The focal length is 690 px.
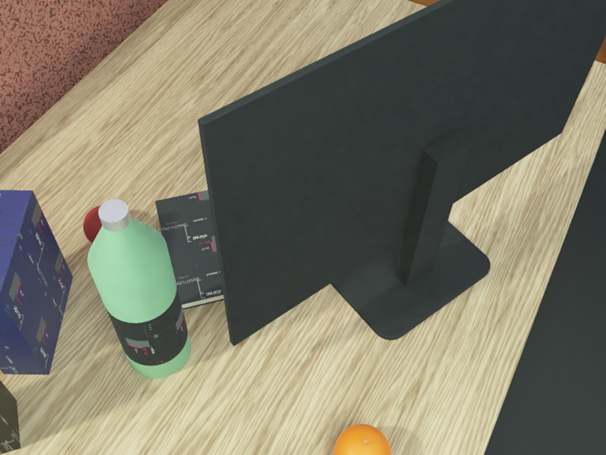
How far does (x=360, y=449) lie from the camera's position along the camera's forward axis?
0.808m

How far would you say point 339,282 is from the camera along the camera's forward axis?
1.009 m

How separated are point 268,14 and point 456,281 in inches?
27.97

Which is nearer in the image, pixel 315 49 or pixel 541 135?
pixel 541 135

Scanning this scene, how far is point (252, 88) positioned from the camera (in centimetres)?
127.0

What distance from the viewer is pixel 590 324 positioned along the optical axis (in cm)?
178.3

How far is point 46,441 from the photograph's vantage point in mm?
871

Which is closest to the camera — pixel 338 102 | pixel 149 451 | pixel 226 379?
pixel 338 102

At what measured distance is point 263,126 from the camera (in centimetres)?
58.4

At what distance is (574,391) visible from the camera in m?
1.671

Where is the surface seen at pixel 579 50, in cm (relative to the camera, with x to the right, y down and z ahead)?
(36.0, -23.1, 89.5)

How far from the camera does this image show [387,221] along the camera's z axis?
0.876 meters

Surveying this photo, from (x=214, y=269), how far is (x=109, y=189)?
247 mm

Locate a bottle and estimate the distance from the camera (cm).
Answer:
(139, 292), 75.1 cm

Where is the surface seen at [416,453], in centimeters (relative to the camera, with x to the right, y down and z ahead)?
(14.4, 28.7, 87.0)

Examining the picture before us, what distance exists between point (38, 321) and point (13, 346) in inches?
1.68

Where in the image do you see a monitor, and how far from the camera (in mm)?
[387,158], 762 mm

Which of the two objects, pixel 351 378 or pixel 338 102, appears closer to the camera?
pixel 338 102

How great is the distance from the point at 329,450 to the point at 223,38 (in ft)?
2.749
